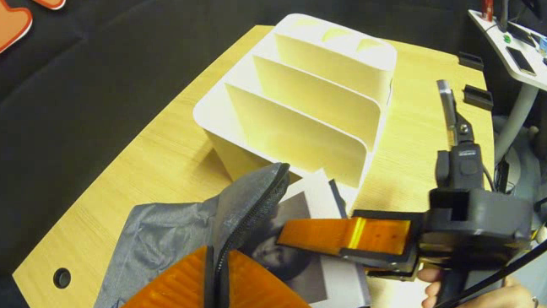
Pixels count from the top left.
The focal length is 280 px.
**Does the grey schoolbag at (159, 241) appear closer to the camera than the wooden table at (168, 148) in this picture?**
Yes

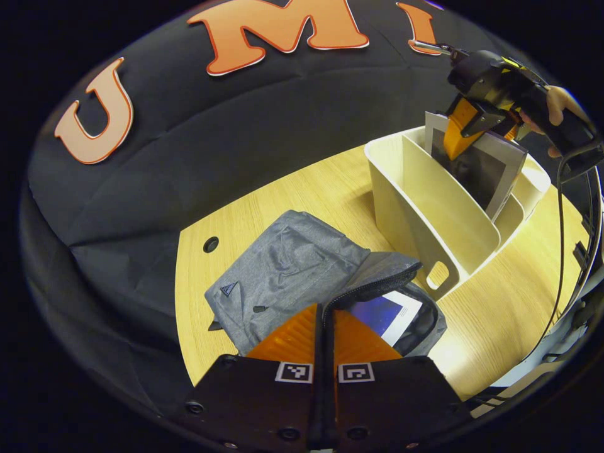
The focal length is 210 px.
**Does point (151, 272) appear closer to the camera than the pale wooden table at (301, 189) in this picture?**
No

